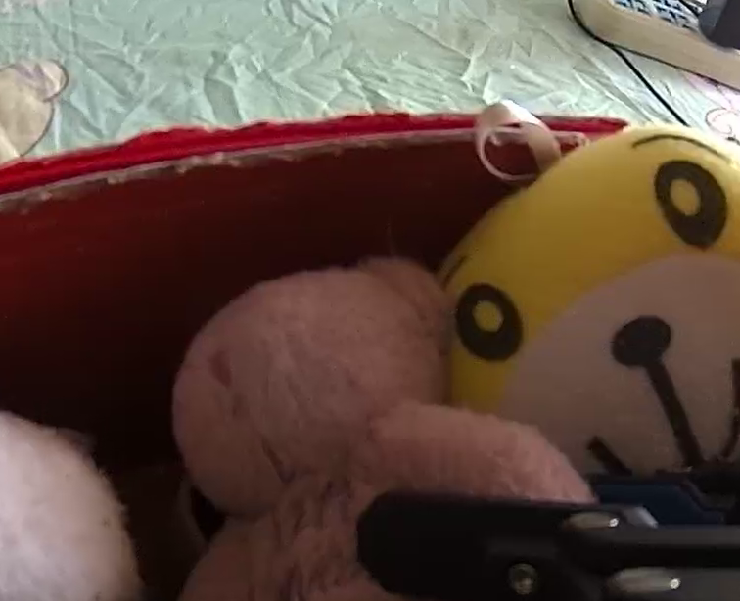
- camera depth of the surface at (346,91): 16.6 in
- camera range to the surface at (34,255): 5.9 in
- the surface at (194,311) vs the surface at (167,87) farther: the surface at (167,87)
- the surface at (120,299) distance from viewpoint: 6.6 in
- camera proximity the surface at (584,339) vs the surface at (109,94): the surface at (584,339)
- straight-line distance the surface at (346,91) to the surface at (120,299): 11.3 in
